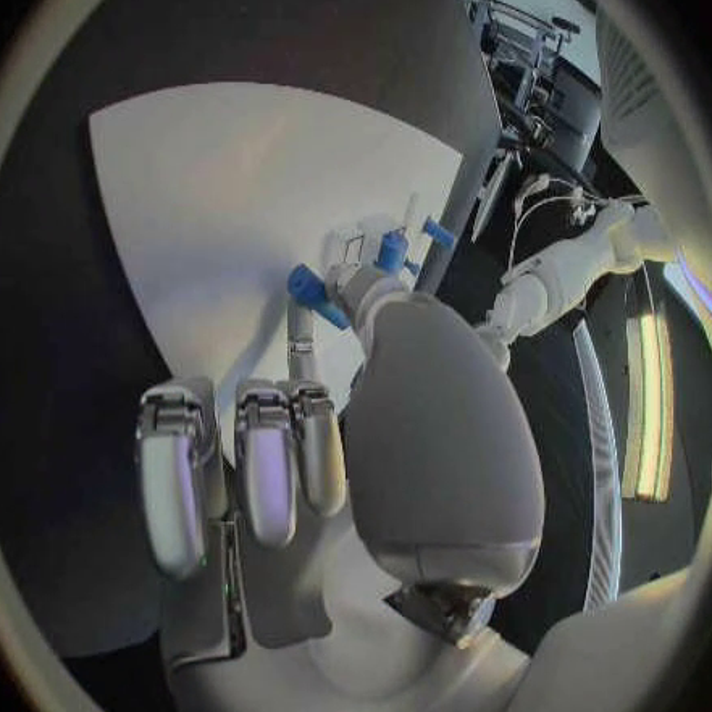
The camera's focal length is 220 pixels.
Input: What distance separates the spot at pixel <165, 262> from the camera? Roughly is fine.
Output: 2 inches
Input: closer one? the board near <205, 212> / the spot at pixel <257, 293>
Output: The board near <205, 212>
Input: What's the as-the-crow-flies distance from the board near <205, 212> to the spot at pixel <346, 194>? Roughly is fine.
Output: 3 inches
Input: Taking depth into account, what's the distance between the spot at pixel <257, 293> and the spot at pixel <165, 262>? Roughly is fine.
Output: 2 inches
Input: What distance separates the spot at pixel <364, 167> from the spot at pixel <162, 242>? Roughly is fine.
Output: 5 inches
